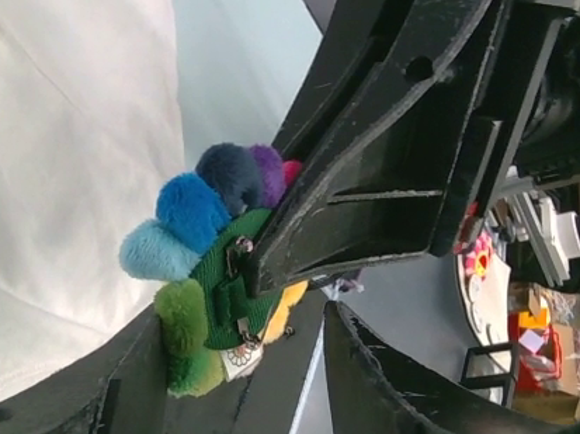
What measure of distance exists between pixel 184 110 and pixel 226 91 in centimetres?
6.3

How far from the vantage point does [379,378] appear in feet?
0.300

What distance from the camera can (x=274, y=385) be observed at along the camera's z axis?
0.413m

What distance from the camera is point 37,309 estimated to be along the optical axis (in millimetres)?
268

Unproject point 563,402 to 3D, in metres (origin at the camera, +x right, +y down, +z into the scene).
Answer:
(1.799, 1.223, 3.646)

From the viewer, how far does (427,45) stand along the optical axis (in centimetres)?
16.5

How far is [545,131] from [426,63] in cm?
10.7

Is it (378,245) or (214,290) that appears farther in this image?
(378,245)

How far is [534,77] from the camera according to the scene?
18.5cm

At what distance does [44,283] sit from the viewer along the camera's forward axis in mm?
278

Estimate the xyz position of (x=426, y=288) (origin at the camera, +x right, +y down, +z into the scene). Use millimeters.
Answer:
(174, 93, 714)

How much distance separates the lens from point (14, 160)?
28.3 centimetres

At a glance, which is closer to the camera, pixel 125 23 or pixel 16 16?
pixel 16 16

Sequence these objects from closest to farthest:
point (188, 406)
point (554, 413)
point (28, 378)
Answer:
1. point (28, 378)
2. point (188, 406)
3. point (554, 413)

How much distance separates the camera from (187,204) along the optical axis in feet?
0.440

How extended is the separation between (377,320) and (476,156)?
418 millimetres

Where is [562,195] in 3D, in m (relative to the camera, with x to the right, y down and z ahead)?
(0.709, -0.053, 1.481)

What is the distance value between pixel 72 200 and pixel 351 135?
204 mm

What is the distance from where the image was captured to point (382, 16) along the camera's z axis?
179mm

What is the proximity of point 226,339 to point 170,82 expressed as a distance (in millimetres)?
301

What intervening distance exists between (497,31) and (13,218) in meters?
0.234

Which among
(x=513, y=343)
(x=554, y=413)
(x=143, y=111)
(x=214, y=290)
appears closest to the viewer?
(x=214, y=290)

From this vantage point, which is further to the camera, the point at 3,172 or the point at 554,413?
the point at 554,413
